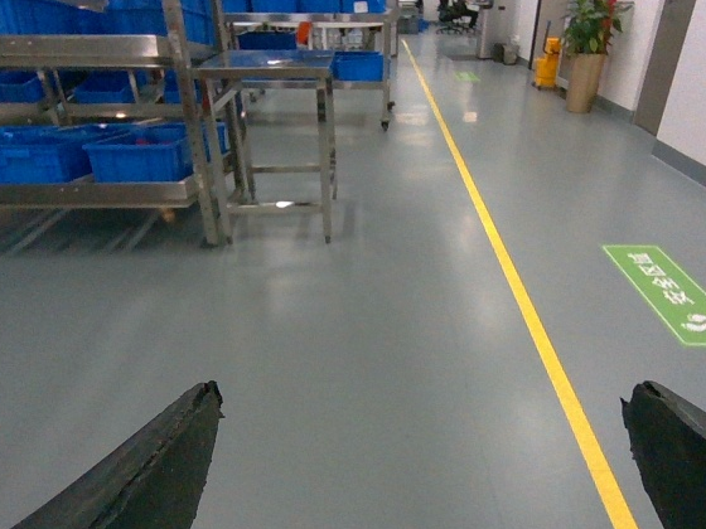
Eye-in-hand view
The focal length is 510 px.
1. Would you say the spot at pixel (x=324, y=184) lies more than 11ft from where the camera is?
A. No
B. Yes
A. No
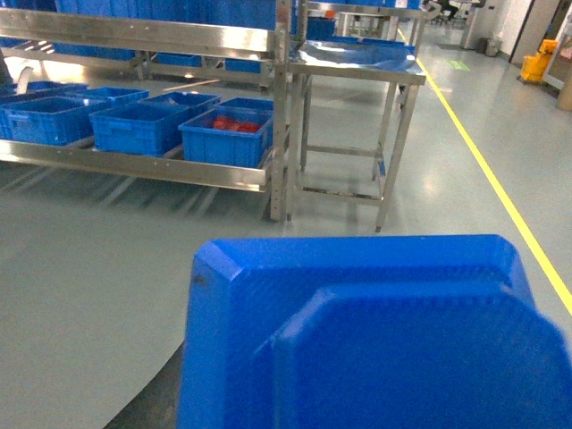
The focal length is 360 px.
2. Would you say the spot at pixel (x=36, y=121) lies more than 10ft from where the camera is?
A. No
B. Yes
A. No
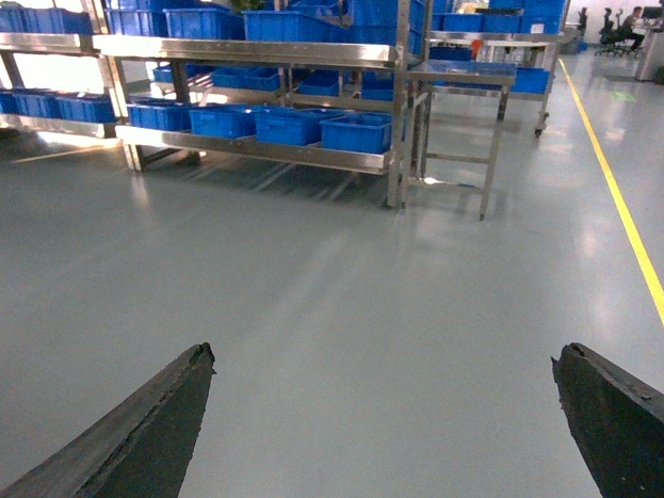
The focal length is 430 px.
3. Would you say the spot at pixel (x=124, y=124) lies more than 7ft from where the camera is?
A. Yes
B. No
A. Yes
